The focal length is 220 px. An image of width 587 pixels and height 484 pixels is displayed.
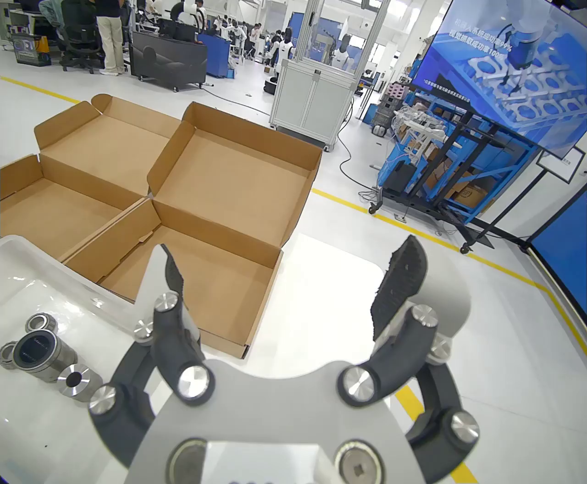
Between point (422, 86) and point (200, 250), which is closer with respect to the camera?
point (200, 250)

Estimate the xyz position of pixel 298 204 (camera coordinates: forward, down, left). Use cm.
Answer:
(49.2, -6.3, -2.4)

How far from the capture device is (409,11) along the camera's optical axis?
421.7 centimetres

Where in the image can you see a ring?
[40, 321]

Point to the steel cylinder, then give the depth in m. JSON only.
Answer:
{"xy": [75, 380], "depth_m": 0.248}

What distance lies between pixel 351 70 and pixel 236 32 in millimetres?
3875

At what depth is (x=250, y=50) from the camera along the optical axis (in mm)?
5372

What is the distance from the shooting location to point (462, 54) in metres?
1.361

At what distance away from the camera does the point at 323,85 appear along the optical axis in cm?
259.6

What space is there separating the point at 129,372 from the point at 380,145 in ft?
15.527

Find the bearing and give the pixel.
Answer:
(38, 351)

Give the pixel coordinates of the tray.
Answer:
[27,256]

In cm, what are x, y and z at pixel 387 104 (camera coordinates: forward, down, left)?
(474.1, -286.4, -224.5)

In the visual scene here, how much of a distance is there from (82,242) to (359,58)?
3071mm

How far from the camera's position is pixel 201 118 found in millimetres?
500

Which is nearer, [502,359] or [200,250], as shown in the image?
[200,250]

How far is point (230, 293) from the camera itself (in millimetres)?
441

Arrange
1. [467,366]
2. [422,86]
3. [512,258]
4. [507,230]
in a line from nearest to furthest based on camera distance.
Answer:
[467,366], [422,86], [512,258], [507,230]

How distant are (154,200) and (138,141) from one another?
216 mm

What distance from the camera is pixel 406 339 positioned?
7.0 cm

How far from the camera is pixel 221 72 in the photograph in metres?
4.193
